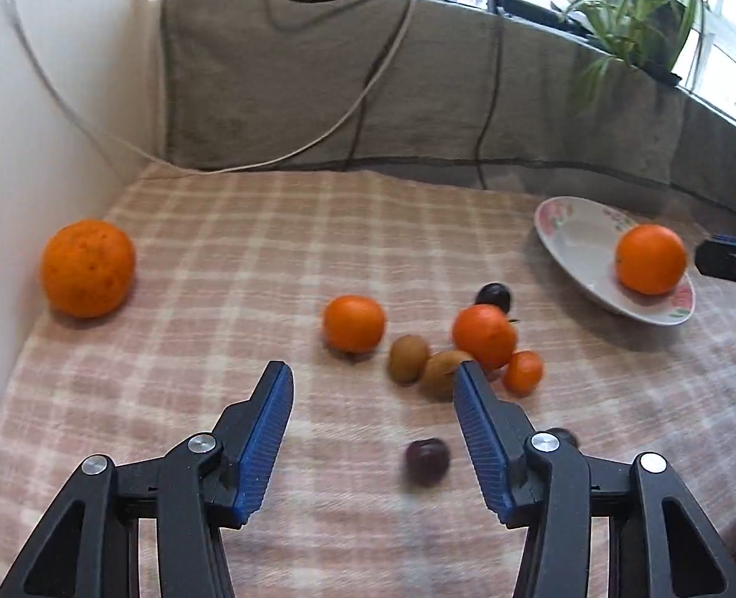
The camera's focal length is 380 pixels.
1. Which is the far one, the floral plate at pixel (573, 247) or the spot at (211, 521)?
the floral plate at pixel (573, 247)
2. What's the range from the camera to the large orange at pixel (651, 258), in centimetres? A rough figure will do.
26 centimetres
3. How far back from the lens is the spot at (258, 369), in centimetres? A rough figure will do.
21 centimetres
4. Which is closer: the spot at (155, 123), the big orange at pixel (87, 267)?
the big orange at pixel (87, 267)
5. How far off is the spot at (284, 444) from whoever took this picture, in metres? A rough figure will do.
0.18 metres
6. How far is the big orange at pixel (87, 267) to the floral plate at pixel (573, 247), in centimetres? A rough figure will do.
40 centimetres
